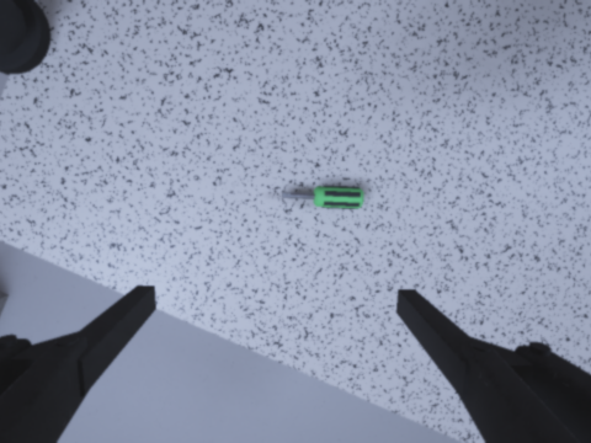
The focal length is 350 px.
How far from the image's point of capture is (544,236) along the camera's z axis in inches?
17.96

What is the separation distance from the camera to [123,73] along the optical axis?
0.388m

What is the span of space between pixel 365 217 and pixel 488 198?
0.517ft

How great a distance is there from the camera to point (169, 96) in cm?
39.5

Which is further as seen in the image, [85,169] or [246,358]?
[246,358]

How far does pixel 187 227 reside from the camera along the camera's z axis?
1.371ft

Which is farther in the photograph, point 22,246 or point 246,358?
point 246,358

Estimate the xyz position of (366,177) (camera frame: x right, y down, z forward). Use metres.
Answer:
(0.086, -0.054, 0.427)

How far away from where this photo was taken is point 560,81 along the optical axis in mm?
429

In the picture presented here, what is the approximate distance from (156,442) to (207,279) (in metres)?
1.308

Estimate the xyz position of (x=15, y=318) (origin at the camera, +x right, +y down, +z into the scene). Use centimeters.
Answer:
(-104.1, 35.7, 124.6)

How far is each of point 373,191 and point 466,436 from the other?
369 mm

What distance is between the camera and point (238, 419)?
54.00 inches

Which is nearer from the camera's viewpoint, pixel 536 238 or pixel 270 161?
pixel 270 161

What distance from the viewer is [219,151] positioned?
0.409 m

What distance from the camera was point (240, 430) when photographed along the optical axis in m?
1.379

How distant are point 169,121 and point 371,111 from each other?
23.9 centimetres
